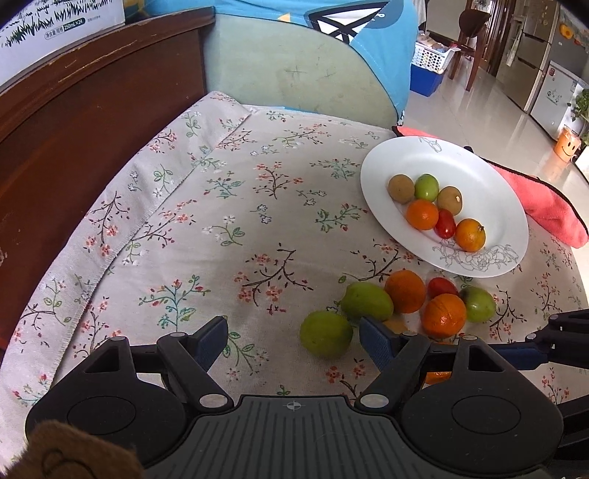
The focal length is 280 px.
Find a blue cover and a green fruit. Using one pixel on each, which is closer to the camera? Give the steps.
Blue cover: at (383, 52), depth ~ 29.2 cm
Green fruit: at (326, 333), depth ~ 16.1 cm
Compare the depths: 16.1 < 29.2
Closer to the camera: green fruit
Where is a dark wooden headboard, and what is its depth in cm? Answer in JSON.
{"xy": [92, 103], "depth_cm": 17.0}
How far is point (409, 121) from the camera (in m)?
1.14
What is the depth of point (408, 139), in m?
0.31
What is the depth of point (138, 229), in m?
0.23
